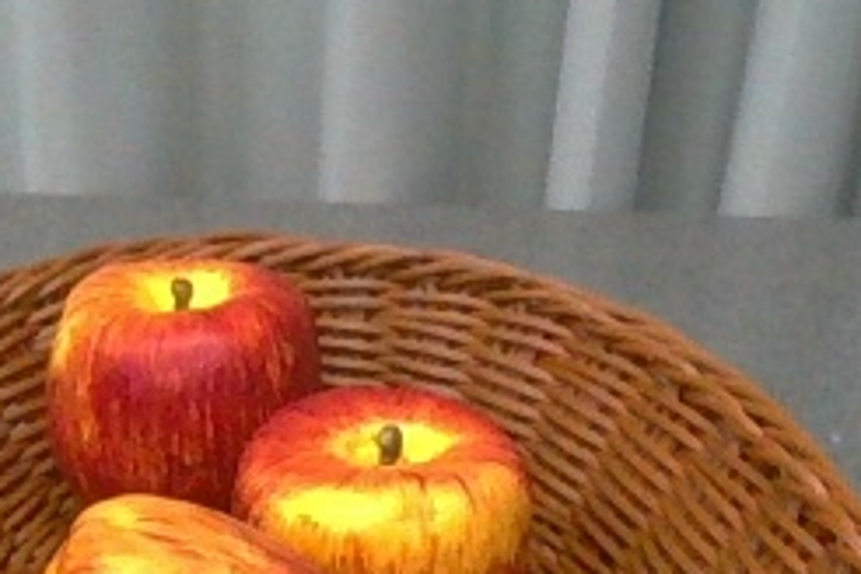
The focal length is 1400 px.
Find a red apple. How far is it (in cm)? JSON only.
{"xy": [176, 355], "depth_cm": 32.5}
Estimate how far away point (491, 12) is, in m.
0.631
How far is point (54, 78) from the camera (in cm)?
61.5
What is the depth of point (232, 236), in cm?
41.0
